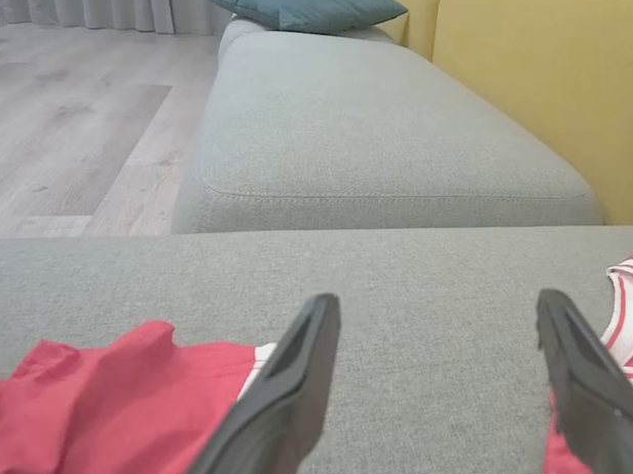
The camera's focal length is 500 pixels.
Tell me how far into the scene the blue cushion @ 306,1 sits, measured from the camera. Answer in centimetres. 157.0 centimetres
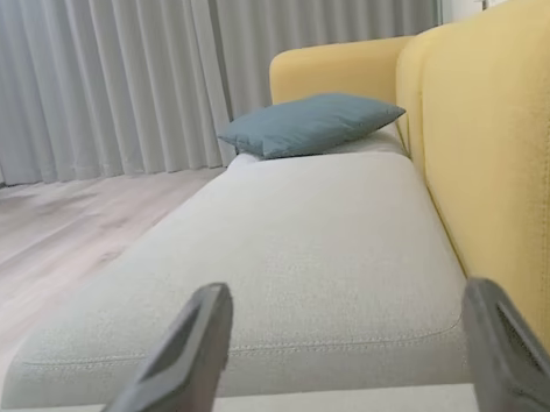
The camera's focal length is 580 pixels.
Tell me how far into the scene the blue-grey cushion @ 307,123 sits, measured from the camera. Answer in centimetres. 171.5 centimetres
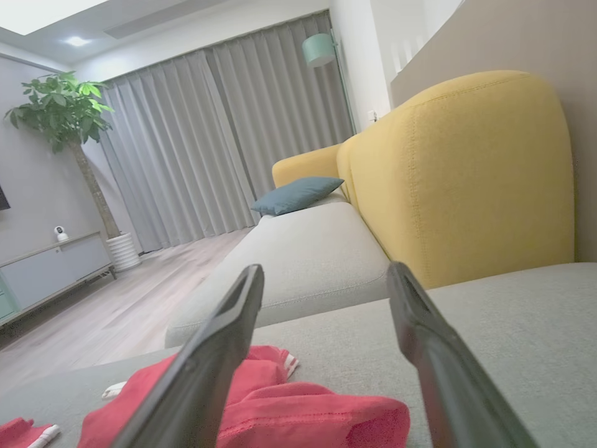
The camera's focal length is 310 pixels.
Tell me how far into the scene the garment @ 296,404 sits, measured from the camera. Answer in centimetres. 18.1 centimetres
